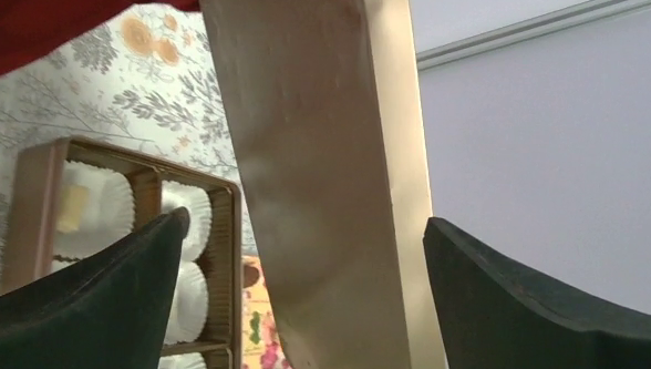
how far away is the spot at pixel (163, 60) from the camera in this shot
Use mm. 506 mm
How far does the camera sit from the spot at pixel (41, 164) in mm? 334 mm
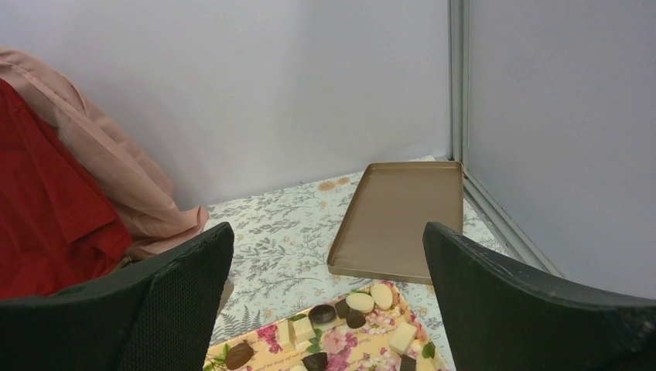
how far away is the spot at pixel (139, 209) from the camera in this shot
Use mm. 586 mm
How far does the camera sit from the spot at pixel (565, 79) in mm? 404 mm
